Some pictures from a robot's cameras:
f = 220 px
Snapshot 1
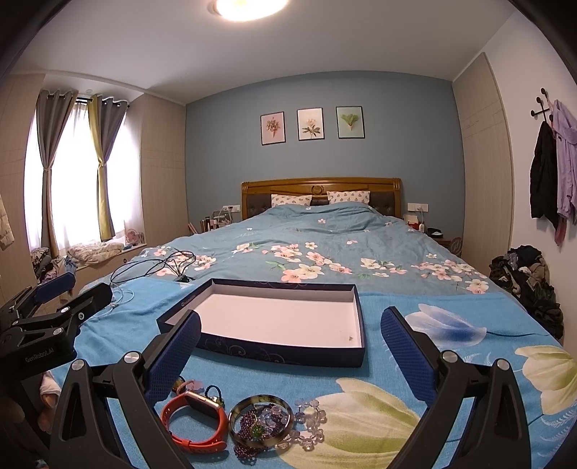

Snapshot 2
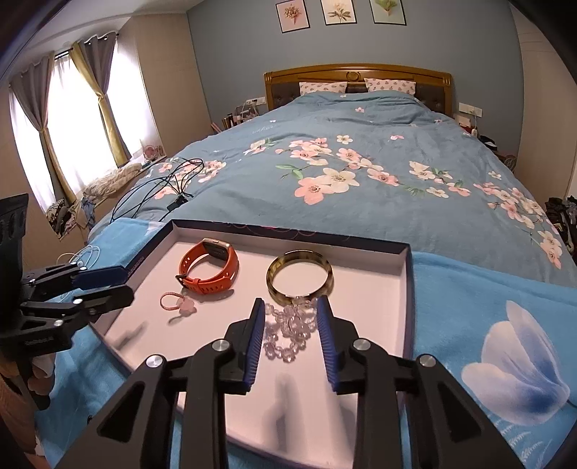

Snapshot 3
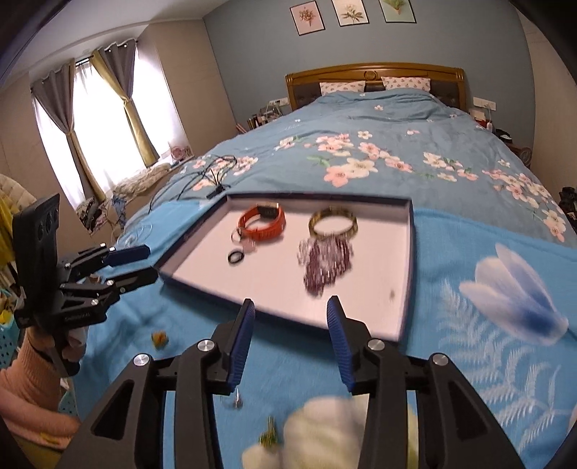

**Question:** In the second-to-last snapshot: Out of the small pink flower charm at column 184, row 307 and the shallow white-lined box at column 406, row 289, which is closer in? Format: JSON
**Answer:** {"result": "shallow white-lined box"}

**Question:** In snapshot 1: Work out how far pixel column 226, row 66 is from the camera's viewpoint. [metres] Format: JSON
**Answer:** {"result_m": 1.73}

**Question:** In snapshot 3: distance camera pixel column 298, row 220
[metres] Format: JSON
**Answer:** {"result_m": 0.31}

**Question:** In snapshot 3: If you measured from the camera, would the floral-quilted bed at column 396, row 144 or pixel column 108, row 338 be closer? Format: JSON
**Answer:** {"result": "pixel column 108, row 338"}

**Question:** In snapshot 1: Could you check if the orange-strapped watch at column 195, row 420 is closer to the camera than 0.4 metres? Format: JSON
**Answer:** {"result": true}

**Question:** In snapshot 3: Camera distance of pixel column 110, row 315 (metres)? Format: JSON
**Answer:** {"result_m": 0.25}

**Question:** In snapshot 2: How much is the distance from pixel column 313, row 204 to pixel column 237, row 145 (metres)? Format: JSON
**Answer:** {"result_m": 0.70}

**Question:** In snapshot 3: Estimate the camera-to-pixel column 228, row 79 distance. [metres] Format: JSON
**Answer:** {"result_m": 2.16}

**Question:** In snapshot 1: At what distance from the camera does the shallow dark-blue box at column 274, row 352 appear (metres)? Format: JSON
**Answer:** {"result_m": 0.25}

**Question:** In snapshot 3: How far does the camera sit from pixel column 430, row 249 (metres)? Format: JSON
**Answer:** {"result_m": 0.21}

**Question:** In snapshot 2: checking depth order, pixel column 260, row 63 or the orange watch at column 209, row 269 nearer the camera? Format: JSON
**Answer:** {"result": "orange watch at column 209, row 269"}

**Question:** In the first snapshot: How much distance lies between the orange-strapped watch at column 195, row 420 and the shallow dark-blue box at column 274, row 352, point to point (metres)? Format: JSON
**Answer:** {"result_m": 0.13}

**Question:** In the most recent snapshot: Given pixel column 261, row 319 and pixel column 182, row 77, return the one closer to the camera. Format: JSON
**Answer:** {"result": "pixel column 261, row 319"}

